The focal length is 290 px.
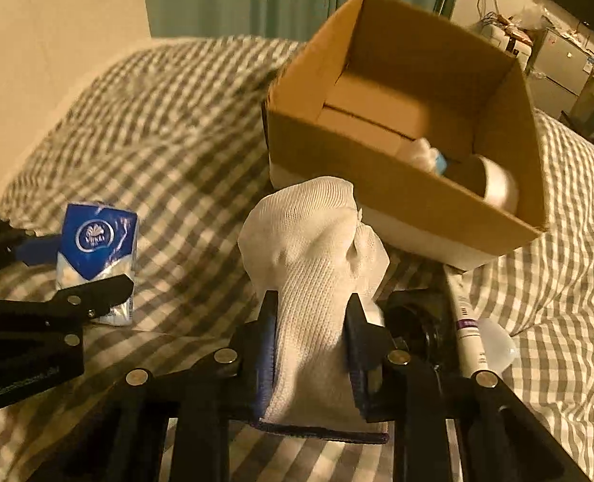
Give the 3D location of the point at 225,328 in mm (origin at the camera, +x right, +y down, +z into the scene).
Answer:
(-54, 66, 211)

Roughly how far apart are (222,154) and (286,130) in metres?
0.102

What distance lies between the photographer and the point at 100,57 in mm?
490

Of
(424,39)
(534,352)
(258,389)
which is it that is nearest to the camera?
(258,389)

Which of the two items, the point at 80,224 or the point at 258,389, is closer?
the point at 258,389

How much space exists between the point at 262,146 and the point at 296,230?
156mm

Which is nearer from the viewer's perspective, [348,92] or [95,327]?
[95,327]

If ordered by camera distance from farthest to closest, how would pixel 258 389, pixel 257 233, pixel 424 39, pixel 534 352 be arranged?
pixel 424 39 → pixel 534 352 → pixel 257 233 → pixel 258 389

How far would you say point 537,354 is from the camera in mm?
172

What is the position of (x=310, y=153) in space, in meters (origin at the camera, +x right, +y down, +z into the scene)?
(0.008, -0.050, 0.165)

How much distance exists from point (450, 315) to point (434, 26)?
0.278 metres

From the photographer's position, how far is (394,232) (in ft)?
0.646

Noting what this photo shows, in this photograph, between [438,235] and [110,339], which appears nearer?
[110,339]

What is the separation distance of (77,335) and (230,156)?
187mm

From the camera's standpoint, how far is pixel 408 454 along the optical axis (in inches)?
1.73

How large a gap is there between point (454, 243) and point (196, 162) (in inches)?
8.20

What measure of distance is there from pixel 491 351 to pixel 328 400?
0.523ft

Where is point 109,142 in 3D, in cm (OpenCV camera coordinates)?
(-22.8, -11.4, 29.0)

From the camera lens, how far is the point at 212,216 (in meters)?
0.228

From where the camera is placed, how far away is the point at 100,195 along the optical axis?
0.200 m

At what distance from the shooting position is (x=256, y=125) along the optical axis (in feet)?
0.884

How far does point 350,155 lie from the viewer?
0.496 feet

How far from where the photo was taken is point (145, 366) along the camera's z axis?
0.461 feet
